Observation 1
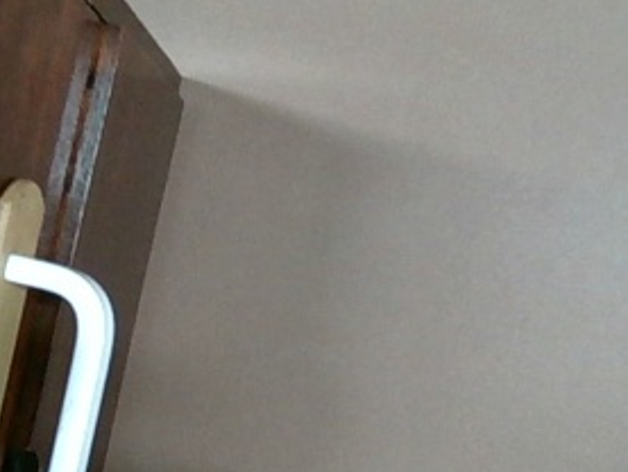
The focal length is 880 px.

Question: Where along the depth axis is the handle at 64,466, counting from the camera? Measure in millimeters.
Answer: 231

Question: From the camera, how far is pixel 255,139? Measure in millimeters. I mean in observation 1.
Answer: 393

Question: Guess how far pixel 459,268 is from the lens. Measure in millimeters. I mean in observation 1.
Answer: 383

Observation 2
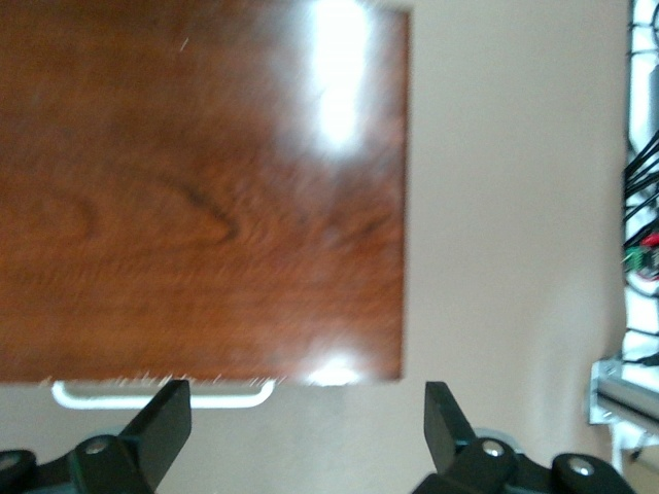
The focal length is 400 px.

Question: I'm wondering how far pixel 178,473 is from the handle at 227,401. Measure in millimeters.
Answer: 221

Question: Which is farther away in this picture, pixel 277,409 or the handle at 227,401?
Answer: pixel 277,409

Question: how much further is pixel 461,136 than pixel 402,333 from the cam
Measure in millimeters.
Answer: 224

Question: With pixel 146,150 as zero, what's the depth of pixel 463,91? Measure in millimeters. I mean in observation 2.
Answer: 245

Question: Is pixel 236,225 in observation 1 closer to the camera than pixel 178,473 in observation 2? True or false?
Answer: True.

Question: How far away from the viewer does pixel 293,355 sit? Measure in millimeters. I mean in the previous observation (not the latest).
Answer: 383

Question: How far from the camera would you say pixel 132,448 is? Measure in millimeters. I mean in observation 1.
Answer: 383

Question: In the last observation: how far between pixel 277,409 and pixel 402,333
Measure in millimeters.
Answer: 263

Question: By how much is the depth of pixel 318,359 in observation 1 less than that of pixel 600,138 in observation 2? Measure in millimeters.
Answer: 135

